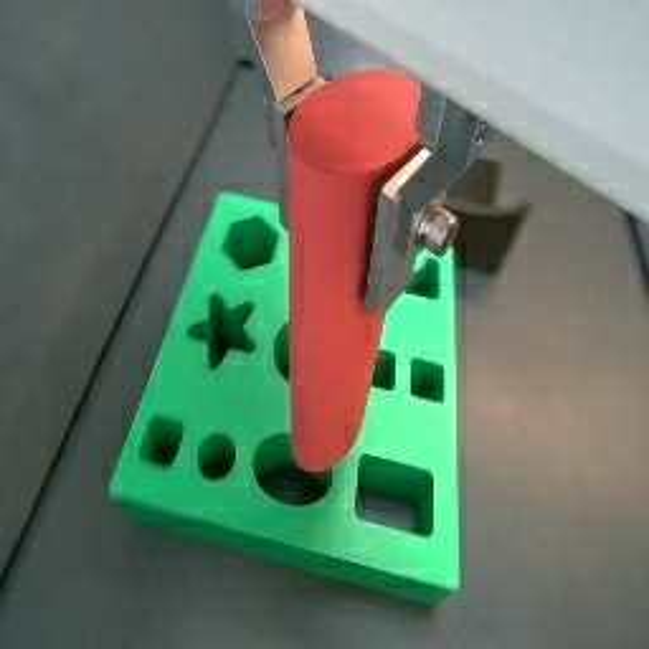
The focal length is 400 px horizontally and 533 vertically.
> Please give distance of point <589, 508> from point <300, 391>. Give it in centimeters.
About 28.2 cm
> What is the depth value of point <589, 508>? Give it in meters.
About 0.324 m
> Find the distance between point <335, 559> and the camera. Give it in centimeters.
About 25.4 cm
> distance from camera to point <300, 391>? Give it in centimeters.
About 19.0 cm
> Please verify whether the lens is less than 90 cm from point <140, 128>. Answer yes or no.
Yes
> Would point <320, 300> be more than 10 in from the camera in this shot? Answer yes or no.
No
